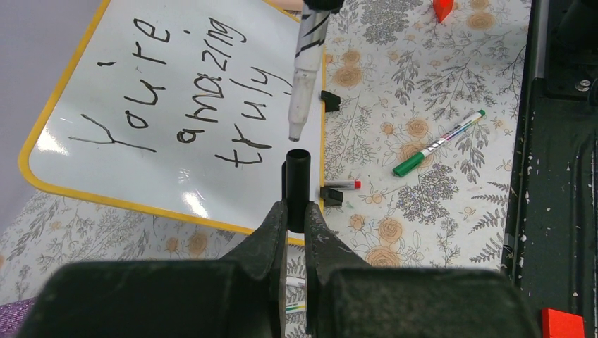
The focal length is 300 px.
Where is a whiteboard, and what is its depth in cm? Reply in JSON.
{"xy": [159, 140], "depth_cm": 28.2}
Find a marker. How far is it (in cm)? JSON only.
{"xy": [412, 163], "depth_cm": 37.5}
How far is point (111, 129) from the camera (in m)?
0.262
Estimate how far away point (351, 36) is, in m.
0.517
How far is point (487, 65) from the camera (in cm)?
42.5
